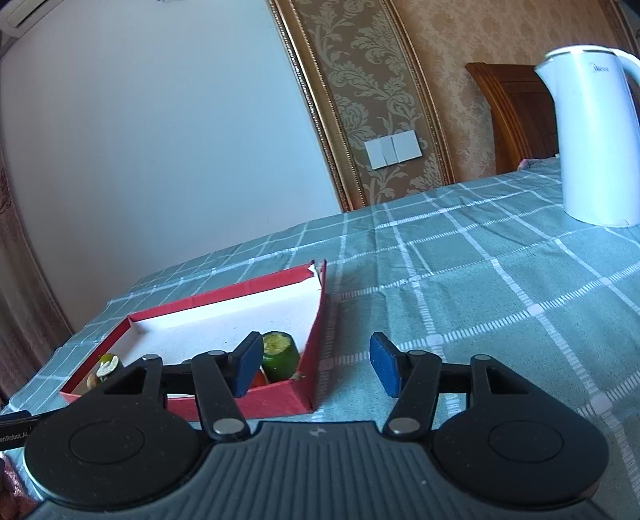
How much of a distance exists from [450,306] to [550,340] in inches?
3.87

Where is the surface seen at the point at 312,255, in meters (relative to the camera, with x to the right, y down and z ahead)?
(-0.007, -0.019, 0.486)

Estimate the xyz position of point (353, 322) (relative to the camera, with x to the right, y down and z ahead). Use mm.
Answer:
(34, 51, 275)

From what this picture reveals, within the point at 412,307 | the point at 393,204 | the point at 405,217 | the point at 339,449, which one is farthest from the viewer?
the point at 393,204

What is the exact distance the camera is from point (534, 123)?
800 millimetres

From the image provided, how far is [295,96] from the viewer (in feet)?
2.62

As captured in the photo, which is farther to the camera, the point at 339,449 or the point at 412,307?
the point at 412,307

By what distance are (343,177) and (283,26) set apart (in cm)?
51.7

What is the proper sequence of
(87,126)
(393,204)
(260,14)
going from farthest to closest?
(87,126)
(260,14)
(393,204)

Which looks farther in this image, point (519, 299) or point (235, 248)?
point (235, 248)

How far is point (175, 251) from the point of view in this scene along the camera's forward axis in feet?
3.04

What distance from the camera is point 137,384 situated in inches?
2.91

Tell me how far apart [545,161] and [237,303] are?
1.08m

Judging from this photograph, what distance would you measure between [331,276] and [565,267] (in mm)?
279

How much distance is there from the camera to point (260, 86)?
0.78 metres

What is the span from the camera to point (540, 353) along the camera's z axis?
0.505ft

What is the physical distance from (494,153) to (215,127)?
1000 mm

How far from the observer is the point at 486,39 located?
2.586 feet

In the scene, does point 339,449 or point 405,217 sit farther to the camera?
point 405,217

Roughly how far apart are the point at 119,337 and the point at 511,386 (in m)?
0.46

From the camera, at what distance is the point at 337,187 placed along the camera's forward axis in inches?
33.25

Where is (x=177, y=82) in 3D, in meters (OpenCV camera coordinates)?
(-0.446, -0.592, 0.751)

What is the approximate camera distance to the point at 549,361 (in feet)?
0.48
